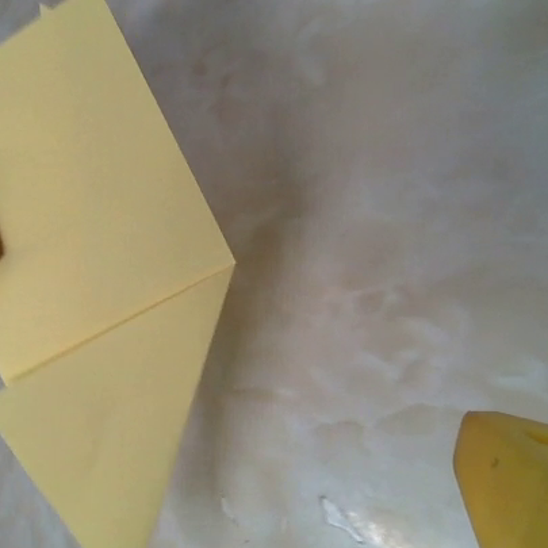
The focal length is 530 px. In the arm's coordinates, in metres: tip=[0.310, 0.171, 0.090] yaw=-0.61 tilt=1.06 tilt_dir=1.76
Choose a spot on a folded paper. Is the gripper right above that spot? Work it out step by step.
Folded paper: pixel (83, 260)
Spot straight below the gripper: (445, 407)
Error right in the picture ≈ -0.081 m
Error up in the picture ≈ 0.044 m
Picture right, in the arm's axes = (cos(yaw), sin(yaw)) = (cos(-0.61), sin(-0.61)) = (0.820, -0.573)
Picture up, in the arm's axes = (-sin(yaw), cos(yaw)) = (0.573, 0.820)
Move = error right × picture right + error up × picture up = -0.081 × (0.820, -0.573) + 0.044 × (0.573, 0.820) = (-0.041, 0.082) m
Goal = tip + move = (0.310, 0.171) + (-0.041, 0.082) = (0.269, 0.253) m
Distance to move = √((-0.041)² + 0.082²) = 0.092 m
Lined up (within 0.02 m)? 0.092 ≥ 0.02, so no
